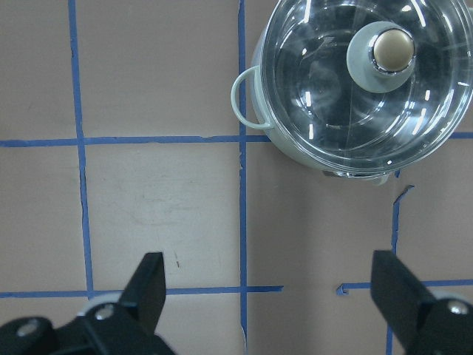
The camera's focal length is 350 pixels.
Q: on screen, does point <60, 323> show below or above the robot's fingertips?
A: below
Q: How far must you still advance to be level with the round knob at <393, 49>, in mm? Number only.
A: 189
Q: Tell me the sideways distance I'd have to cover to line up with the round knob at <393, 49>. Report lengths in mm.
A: 123 to the right
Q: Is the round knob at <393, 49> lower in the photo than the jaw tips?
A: no
